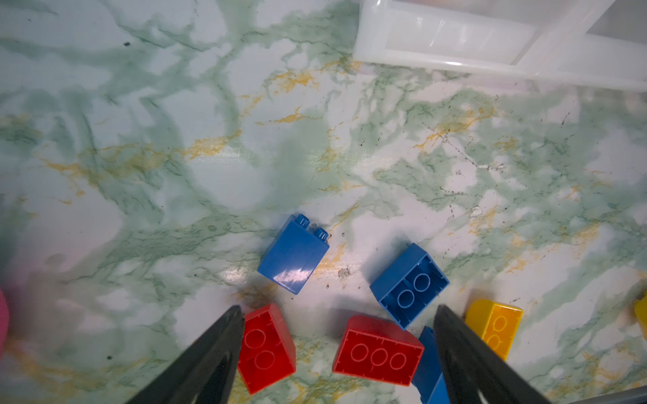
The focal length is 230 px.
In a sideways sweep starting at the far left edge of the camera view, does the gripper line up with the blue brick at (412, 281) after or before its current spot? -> After
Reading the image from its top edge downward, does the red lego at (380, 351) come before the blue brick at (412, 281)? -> No
